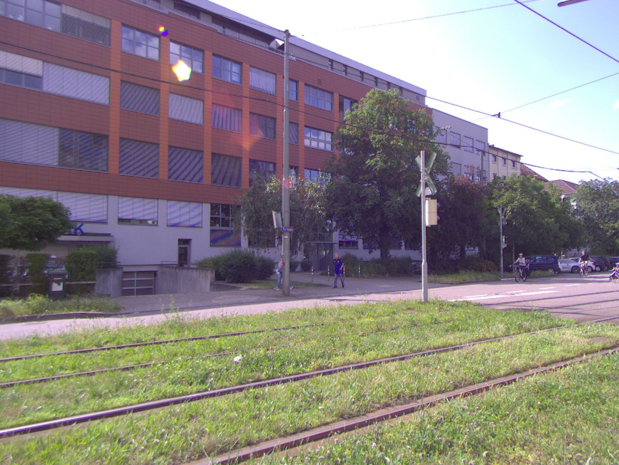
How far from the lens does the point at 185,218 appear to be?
34.0 meters

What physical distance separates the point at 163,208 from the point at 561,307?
96.4 feet

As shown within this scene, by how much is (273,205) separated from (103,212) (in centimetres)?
1705

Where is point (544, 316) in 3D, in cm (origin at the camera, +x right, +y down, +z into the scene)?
(510, 175, 846)

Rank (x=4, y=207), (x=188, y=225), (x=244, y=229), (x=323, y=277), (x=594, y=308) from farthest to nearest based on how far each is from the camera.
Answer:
(x=188, y=225) → (x=323, y=277) → (x=244, y=229) → (x=4, y=207) → (x=594, y=308)

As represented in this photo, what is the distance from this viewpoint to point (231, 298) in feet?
48.8

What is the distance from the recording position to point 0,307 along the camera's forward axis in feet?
36.8

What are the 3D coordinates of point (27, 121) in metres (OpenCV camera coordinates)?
(-18.68, -7.08, 28.04)

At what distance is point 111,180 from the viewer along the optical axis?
3069cm

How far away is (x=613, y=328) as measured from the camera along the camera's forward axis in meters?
6.87

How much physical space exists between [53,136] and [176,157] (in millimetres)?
8266

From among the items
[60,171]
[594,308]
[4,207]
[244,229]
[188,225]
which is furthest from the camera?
[188,225]

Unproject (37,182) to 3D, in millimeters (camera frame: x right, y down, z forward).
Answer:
(-18049, -3203, 28050)

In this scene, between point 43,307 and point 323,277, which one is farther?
point 323,277

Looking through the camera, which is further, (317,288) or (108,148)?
(108,148)

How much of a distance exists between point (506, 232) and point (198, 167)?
2579 cm

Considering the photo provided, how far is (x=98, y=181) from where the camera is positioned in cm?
3021

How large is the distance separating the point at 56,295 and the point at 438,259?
27872 mm

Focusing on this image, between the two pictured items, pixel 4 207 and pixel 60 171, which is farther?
pixel 60 171

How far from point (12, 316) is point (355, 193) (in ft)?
66.2

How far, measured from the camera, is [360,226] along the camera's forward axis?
31.7 metres

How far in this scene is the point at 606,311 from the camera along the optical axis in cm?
918

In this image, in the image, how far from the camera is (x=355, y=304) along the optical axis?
10.8 metres
